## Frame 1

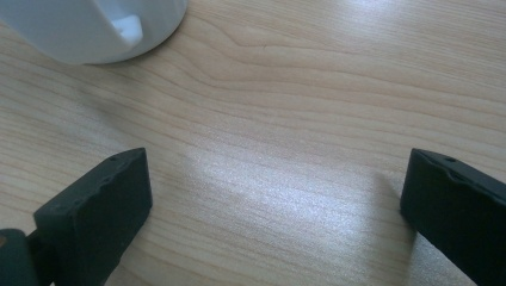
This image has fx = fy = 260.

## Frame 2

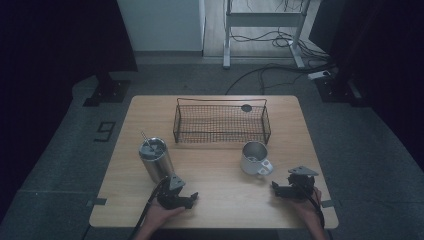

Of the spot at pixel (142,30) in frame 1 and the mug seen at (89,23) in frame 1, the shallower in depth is the mug seen at (89,23) in frame 1.
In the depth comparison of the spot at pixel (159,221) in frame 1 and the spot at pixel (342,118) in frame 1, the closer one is the spot at pixel (159,221) in frame 1.
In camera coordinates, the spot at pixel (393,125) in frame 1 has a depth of 4.5 inches.
